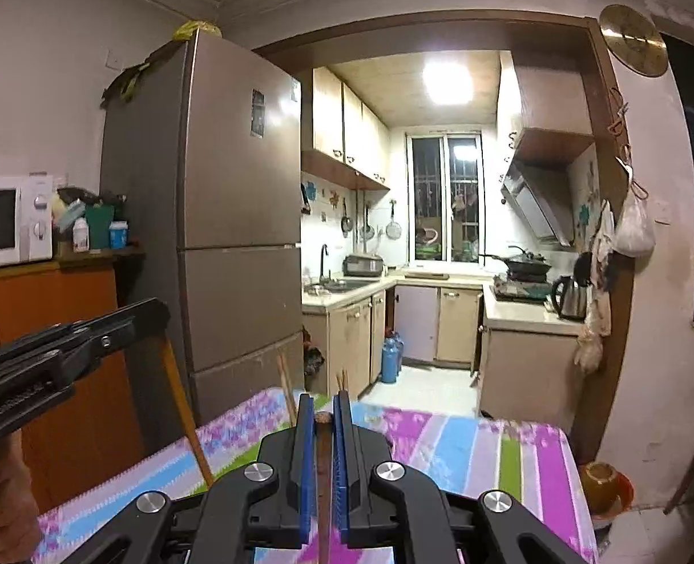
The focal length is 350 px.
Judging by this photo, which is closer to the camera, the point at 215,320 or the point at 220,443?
the point at 220,443

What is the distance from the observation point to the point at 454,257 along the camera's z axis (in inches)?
138.45

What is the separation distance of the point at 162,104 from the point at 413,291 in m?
2.565

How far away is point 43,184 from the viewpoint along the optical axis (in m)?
0.678

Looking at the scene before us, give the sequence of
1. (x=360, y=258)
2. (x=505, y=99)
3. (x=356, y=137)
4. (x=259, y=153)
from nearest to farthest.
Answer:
(x=259, y=153), (x=505, y=99), (x=356, y=137), (x=360, y=258)

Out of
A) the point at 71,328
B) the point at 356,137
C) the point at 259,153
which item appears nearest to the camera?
the point at 71,328

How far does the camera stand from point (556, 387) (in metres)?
1.396

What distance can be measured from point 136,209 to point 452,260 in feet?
10.152

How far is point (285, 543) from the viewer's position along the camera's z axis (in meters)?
0.062

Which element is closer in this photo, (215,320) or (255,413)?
(255,413)

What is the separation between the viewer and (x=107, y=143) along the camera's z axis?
108.7 cm

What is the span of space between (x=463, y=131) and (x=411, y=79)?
1.170 metres

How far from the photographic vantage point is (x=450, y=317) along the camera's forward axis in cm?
295.8

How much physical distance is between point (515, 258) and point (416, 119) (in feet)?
6.056

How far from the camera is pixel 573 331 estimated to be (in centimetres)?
134.1

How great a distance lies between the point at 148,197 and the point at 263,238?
1.368 ft

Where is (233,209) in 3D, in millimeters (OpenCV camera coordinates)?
(-344, -225, 1022)

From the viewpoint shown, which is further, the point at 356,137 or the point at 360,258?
the point at 360,258

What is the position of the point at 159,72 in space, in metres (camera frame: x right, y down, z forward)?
(-0.602, -0.720, 0.898)

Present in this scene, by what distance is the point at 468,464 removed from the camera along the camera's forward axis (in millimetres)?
558

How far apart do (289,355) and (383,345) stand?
1632 mm

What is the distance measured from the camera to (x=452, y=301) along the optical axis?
115.83 inches

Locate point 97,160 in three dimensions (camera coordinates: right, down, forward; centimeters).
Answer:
(-99.7, -52.2, 110.5)
